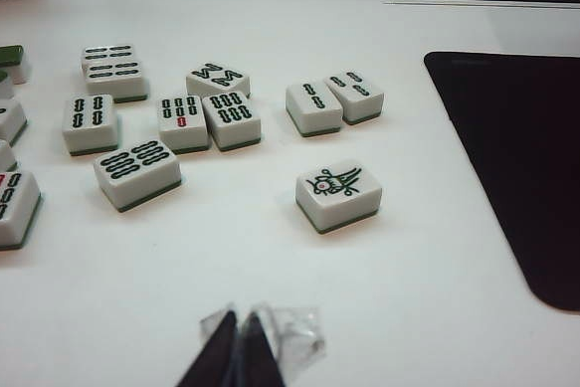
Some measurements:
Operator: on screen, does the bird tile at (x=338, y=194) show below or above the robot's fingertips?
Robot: above
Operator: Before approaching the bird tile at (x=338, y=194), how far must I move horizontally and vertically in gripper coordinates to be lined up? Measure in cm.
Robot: right 3.9, down 7.1
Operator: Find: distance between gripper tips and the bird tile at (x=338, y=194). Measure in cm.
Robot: 17.3
